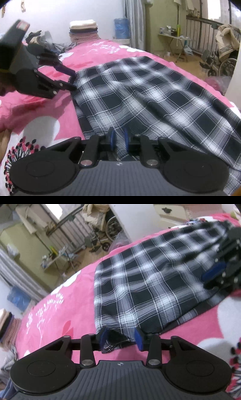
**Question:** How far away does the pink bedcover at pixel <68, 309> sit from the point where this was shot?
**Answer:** approximately 294 millimetres

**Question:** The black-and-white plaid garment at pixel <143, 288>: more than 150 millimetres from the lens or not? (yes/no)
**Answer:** yes

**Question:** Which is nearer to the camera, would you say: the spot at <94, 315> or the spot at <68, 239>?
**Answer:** the spot at <94, 315>

